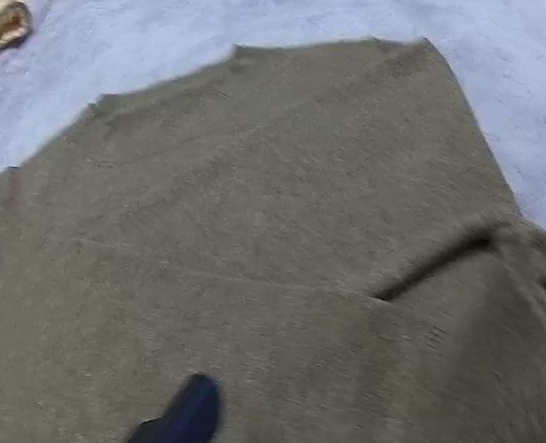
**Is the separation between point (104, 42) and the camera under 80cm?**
yes

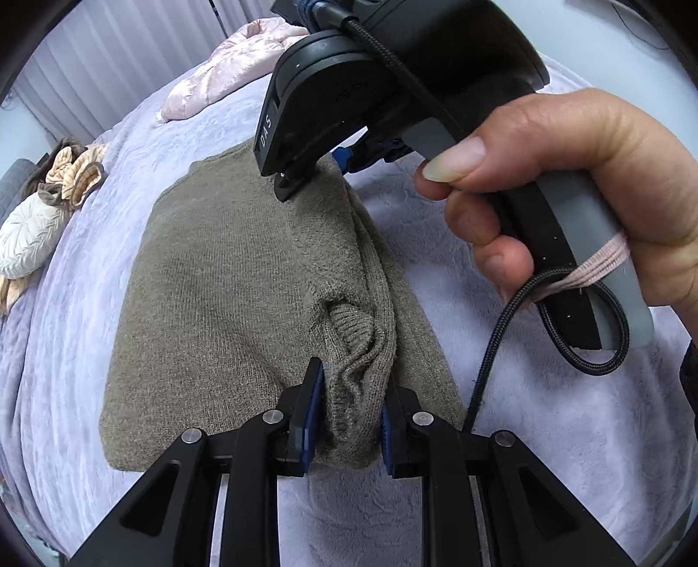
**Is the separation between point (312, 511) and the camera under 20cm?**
yes

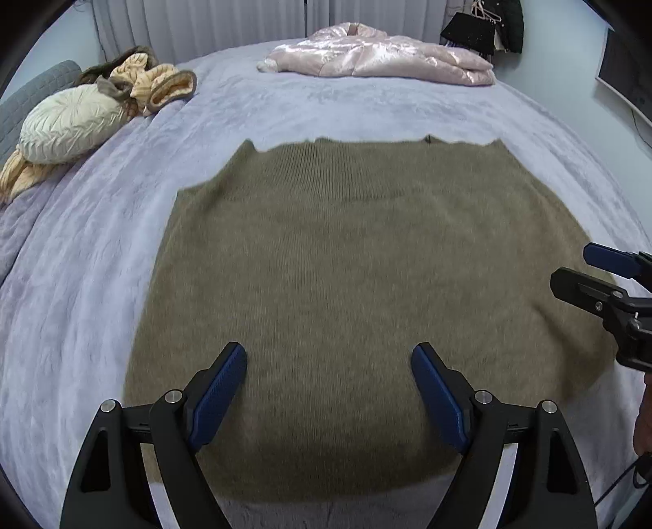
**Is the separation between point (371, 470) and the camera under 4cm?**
no

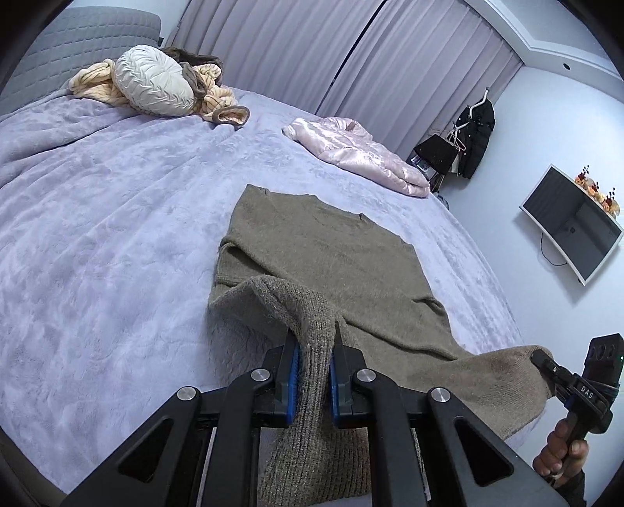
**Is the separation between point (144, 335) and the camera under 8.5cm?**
no

